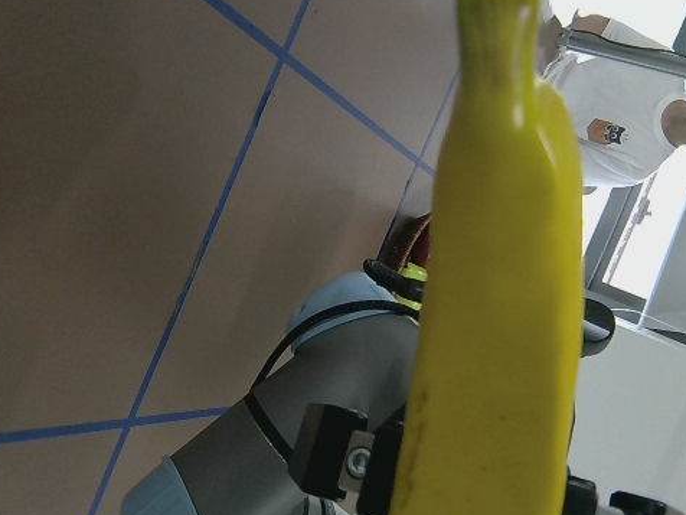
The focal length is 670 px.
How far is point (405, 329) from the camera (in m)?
0.442
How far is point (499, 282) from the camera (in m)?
0.114
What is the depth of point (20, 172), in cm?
46.6
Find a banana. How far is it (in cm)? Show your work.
Location: (480, 476)
Edges: (429, 272), (580, 293)
Size in the image = √((580 − 429)² + (293 − 272)²) = 152 px
Physical size ≈ 2.7 cm
Distance = focal length × physical size / size in the image = 670 × 2.7 / 152 = 11.9 cm
